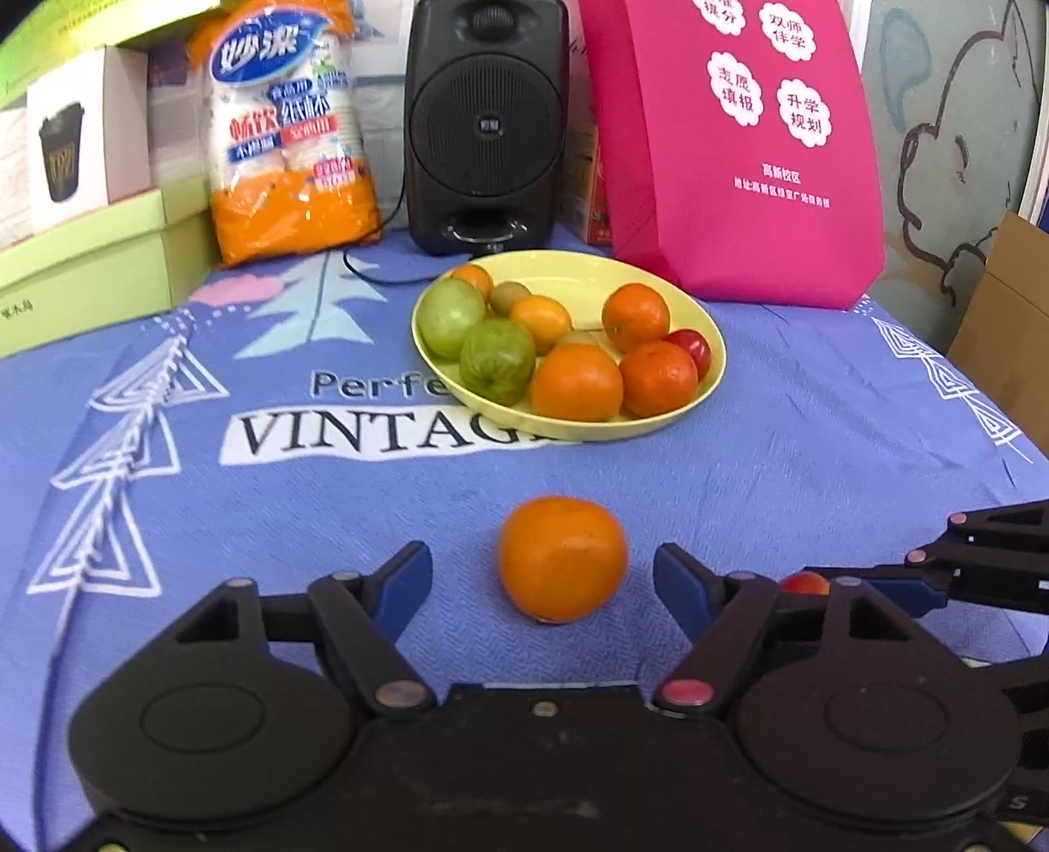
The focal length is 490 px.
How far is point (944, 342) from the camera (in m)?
0.907
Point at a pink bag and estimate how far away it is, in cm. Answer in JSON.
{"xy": [741, 167], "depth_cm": 33.1}
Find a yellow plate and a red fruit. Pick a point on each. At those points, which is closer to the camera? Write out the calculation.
Yellow plate: pixel (581, 282), depth ≈ 34.7 cm
Red fruit: pixel (686, 338), depth ≈ 25.8 cm
Compare the depths: 25.8 < 34.7
Answer: red fruit
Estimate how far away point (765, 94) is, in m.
0.327
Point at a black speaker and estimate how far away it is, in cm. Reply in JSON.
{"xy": [486, 87], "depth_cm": 29.8}
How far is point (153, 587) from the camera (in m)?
0.134
